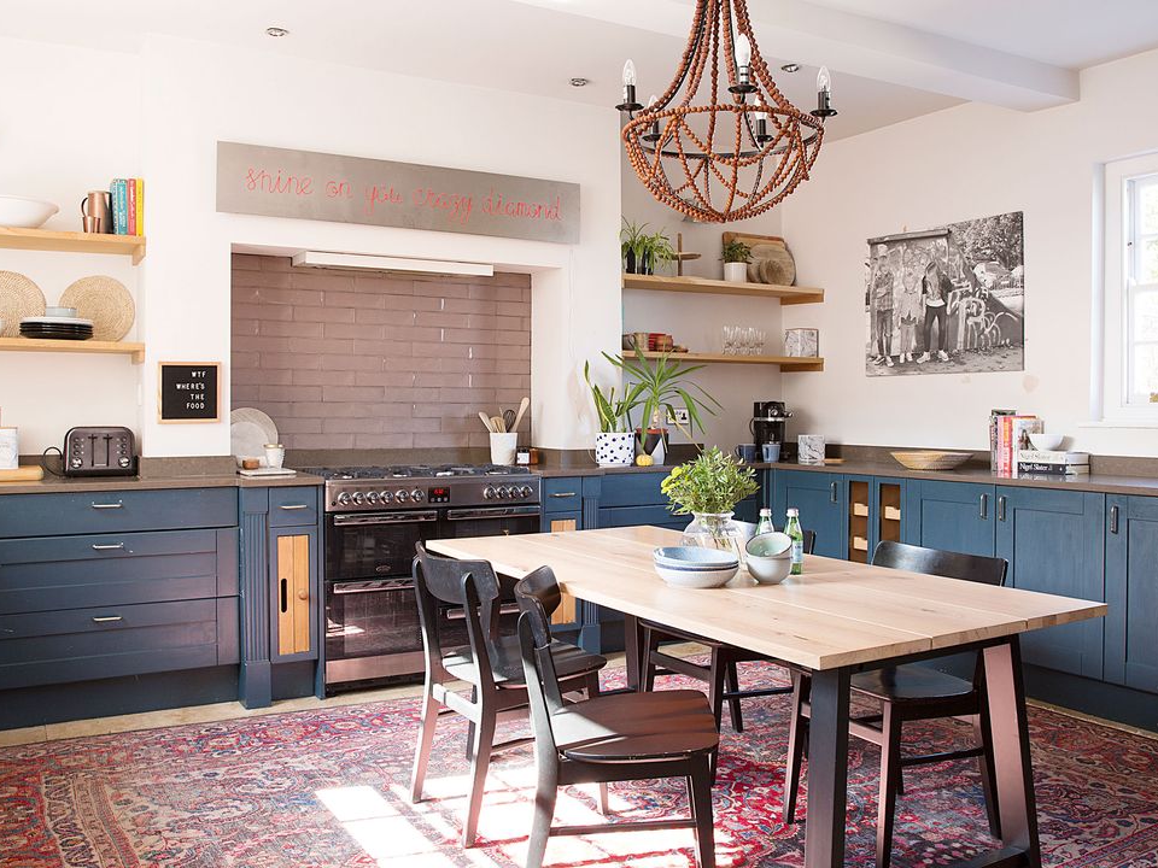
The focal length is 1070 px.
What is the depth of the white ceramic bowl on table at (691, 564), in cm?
291.0
